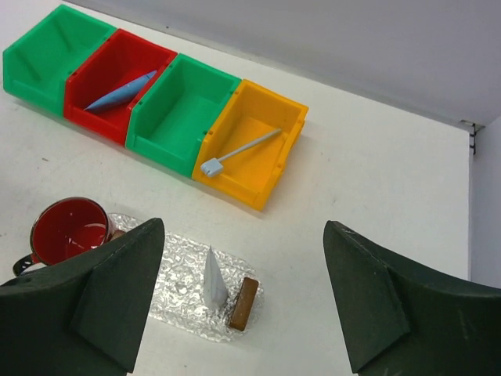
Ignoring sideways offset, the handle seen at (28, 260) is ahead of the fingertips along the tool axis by 8.3 centimeters.
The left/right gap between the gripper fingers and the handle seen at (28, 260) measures 25.5 centimeters to the left.
